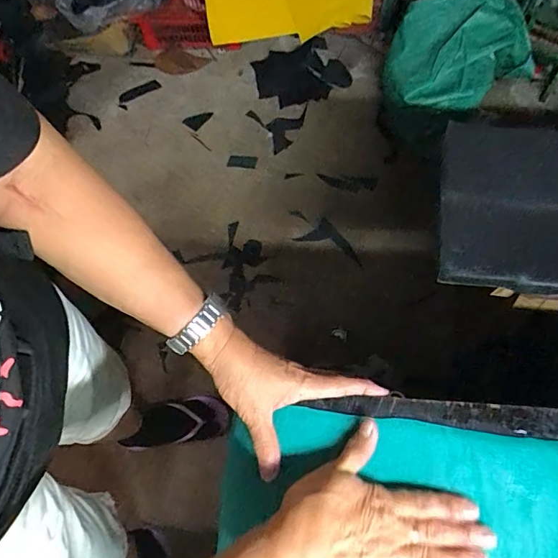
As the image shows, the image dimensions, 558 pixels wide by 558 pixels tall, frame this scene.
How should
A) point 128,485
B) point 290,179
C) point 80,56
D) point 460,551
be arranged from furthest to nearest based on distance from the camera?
1. point 80,56
2. point 290,179
3. point 128,485
4. point 460,551

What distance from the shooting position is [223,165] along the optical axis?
1.37 m

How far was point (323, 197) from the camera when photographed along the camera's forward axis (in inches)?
50.50

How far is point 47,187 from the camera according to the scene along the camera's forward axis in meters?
0.33

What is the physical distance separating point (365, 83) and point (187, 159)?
0.58 metres

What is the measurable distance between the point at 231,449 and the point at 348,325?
42.1 centimetres

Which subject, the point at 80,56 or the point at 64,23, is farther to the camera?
the point at 80,56

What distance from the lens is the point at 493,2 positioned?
3.260 ft

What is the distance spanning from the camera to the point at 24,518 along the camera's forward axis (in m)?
0.47

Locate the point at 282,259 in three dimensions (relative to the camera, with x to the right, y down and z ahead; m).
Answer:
(0.009, -0.052, 1.247)

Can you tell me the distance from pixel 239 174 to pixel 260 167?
0.219ft

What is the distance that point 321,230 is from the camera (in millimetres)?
1245

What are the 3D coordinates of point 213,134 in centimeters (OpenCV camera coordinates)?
(-20.1, -44.1, 140.6)

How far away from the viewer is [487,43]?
1.06 meters

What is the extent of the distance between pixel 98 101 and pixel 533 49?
1.30 m

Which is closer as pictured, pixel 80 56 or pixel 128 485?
pixel 128 485

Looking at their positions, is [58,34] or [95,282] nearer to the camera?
[95,282]

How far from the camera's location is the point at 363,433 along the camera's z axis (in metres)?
0.39

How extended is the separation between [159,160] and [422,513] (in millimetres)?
1277

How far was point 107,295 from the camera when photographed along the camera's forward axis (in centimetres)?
36.9

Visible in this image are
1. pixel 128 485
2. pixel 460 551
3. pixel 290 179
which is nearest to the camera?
pixel 460 551

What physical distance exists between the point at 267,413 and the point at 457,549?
0.593ft

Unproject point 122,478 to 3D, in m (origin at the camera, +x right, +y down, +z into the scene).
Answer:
(-0.368, 0.470, 1.098)
